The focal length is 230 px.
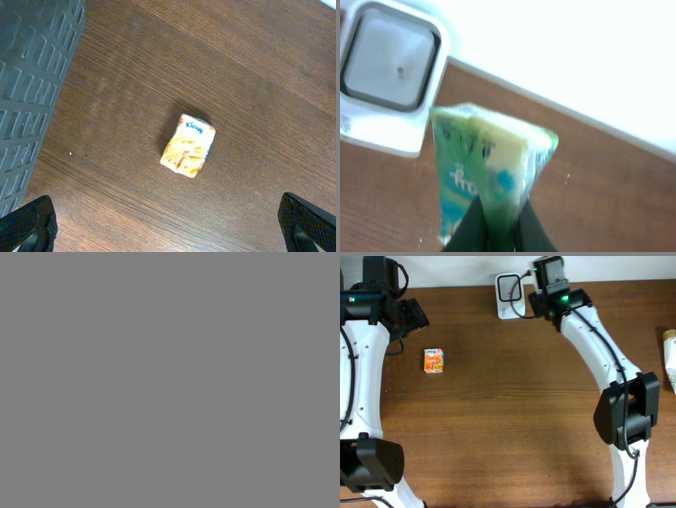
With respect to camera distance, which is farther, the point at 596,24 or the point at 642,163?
the point at 642,163

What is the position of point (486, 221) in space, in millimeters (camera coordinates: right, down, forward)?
(-7, 31, 73)

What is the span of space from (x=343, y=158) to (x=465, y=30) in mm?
183

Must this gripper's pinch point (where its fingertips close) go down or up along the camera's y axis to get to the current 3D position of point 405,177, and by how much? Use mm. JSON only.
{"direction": "down", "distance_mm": 21}

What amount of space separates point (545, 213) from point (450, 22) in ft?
0.823

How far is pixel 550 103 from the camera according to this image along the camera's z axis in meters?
0.339

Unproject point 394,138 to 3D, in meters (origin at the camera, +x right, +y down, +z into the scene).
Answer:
(-0.109, 0.012, 0.213)

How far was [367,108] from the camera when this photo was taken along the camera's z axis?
189mm

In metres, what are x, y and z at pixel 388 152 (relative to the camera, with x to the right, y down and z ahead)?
(-0.130, 0.029, 0.240)

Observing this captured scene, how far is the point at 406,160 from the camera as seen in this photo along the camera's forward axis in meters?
0.245

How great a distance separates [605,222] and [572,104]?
0.557 ft

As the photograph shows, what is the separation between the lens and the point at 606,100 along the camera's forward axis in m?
0.294

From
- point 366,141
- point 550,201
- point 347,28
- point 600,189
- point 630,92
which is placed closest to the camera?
point 347,28

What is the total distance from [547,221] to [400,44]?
257 millimetres

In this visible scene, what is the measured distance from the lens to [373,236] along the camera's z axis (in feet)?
0.703

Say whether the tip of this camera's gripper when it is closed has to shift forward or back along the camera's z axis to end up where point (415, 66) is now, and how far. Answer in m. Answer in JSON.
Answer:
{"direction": "forward", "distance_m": 0.108}

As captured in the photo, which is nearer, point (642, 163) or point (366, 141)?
point (366, 141)

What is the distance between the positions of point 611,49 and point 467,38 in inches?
5.86

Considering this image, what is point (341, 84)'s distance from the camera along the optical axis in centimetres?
18.7

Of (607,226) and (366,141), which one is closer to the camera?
(366,141)

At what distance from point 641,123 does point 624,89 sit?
88mm

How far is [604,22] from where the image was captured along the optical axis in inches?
7.54

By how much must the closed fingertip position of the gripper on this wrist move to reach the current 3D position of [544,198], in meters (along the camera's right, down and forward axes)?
(0.050, 0.060, 0.200)

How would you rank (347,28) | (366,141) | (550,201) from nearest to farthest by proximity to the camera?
1. (347,28)
2. (366,141)
3. (550,201)

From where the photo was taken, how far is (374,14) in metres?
0.193

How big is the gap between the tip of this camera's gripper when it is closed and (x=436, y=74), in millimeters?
153

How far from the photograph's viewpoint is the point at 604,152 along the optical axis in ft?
1.163
